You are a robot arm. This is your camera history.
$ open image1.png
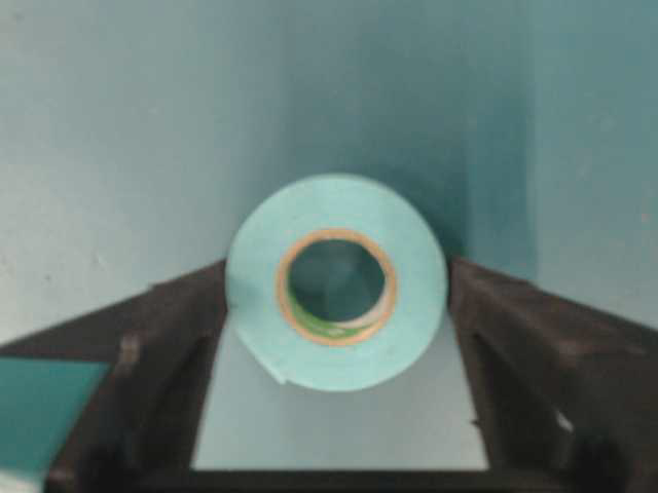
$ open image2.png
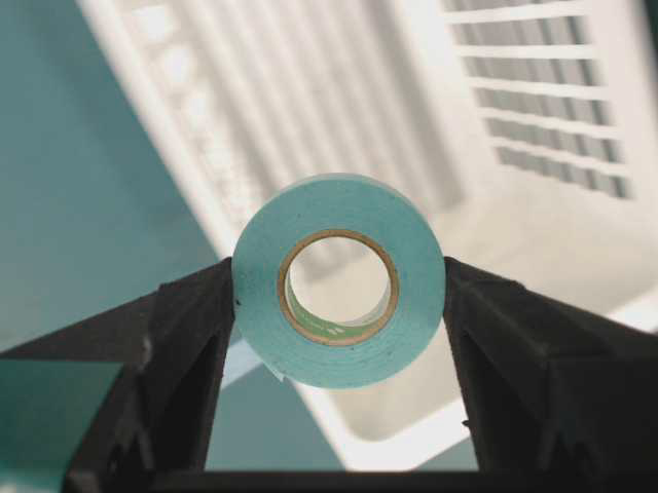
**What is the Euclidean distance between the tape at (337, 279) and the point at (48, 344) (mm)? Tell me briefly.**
Estimated: 254 millimeters.

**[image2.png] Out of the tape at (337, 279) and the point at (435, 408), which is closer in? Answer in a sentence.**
The point at (435, 408) is nearer the lens.

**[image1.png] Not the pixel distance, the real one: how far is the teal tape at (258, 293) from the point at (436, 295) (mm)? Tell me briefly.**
42 millimeters or so.

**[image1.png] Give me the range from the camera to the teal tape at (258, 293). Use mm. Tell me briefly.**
Looks like 159 millimeters.

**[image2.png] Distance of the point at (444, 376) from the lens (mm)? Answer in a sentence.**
I'd estimate 255 millimeters.

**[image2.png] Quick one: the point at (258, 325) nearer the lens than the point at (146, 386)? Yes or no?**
no

